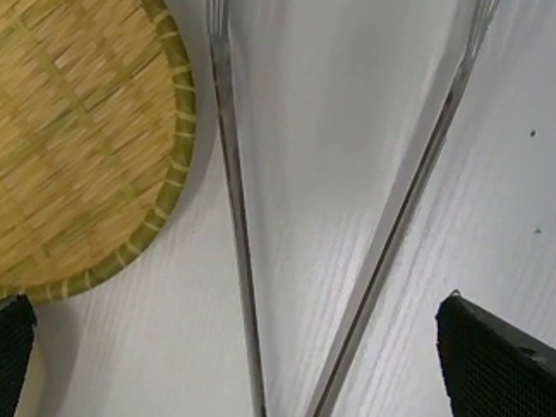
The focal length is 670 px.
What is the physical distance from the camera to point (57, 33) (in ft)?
0.979

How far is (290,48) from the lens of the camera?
0.305 m

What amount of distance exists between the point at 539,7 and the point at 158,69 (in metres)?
0.168

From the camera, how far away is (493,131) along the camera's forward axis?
306mm

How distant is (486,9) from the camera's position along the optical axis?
297 mm

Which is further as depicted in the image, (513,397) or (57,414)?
(57,414)

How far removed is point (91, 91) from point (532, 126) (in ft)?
0.652

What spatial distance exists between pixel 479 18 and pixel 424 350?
6.10 inches

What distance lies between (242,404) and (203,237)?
8.7 cm

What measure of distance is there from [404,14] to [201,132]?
0.105m

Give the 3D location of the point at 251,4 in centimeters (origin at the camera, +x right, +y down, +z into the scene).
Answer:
(-1.2, -9.2, 30.2)

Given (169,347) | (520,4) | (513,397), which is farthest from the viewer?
(169,347)

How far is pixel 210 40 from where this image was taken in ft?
1.001

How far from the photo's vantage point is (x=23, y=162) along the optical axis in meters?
0.311

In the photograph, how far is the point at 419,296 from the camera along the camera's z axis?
1.052 feet

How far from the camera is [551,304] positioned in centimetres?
31.8

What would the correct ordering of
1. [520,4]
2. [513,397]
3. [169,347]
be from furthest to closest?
[169,347]
[520,4]
[513,397]

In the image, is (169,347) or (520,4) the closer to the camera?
(520,4)

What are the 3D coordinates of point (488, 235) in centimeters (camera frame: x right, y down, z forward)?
(9.7, 1.3, 31.4)

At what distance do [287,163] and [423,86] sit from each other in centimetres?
7.0

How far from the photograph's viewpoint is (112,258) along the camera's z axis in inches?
11.90

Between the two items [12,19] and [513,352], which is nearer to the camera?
[513,352]

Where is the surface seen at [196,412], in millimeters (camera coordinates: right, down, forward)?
(-41, 103, 337)
